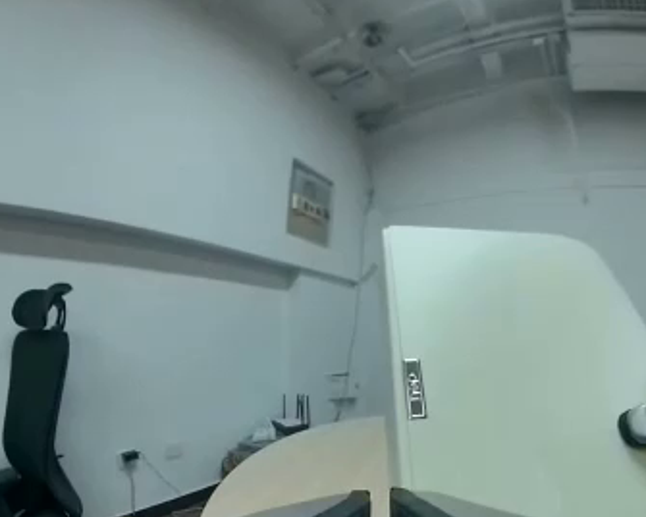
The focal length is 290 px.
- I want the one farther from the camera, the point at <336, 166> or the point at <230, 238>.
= point at <336, 166>
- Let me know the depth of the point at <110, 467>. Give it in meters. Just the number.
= 1.02
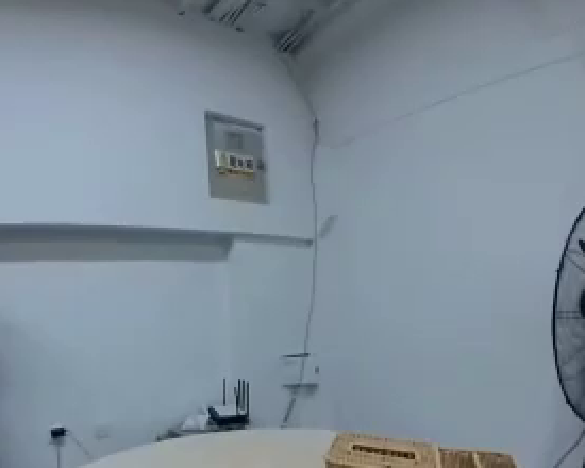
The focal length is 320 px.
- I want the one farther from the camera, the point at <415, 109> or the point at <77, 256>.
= point at <415, 109>
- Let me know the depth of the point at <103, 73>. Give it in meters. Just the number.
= 1.53
